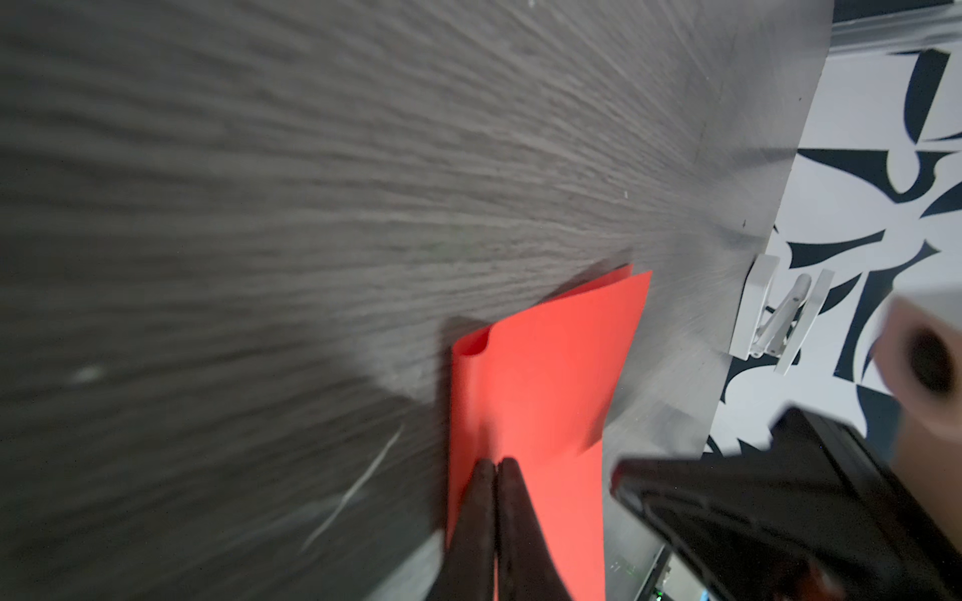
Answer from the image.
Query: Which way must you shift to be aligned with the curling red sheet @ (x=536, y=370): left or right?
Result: right
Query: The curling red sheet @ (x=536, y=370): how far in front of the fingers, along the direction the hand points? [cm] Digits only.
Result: 1.9
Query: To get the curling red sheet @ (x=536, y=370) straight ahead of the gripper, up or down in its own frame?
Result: up
